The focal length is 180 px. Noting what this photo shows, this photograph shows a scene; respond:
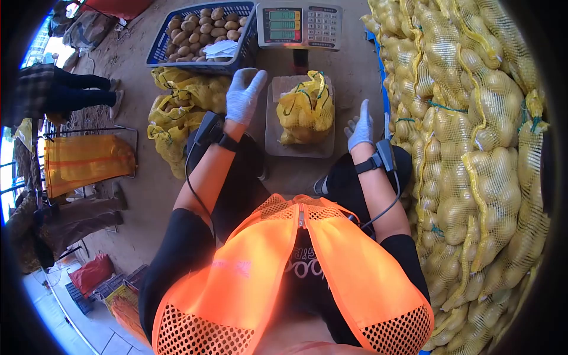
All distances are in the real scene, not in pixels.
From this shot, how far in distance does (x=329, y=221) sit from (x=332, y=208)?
43 mm

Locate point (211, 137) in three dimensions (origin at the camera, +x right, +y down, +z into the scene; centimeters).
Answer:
(-13.0, -6.6, 33.8)

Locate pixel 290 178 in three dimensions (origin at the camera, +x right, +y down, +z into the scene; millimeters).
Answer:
(66, 38, 947)

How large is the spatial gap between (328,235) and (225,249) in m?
0.16

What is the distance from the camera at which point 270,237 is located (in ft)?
0.84

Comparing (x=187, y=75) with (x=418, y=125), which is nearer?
(x=418, y=125)

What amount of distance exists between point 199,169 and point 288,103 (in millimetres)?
257

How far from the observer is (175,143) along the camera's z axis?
0.70m

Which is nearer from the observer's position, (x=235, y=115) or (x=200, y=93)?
(x=235, y=115)

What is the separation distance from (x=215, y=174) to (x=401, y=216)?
0.42 m

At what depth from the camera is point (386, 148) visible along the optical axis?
0.34 metres

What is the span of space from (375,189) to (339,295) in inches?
10.31

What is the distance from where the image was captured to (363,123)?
0.38 m

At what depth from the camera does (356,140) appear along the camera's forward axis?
39.4 centimetres

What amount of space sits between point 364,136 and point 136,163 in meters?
1.33

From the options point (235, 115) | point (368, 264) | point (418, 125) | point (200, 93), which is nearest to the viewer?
point (368, 264)

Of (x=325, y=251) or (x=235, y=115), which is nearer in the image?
(x=325, y=251)

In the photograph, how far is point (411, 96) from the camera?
16.29 inches

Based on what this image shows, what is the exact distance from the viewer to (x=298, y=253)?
261 millimetres

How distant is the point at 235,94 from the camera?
33.6 cm

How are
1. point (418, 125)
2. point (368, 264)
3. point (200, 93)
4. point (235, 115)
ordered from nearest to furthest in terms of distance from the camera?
point (368, 264) < point (235, 115) < point (418, 125) < point (200, 93)

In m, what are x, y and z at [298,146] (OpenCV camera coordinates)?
(0.089, -0.106, 0.771)

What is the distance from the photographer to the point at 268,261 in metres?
0.21
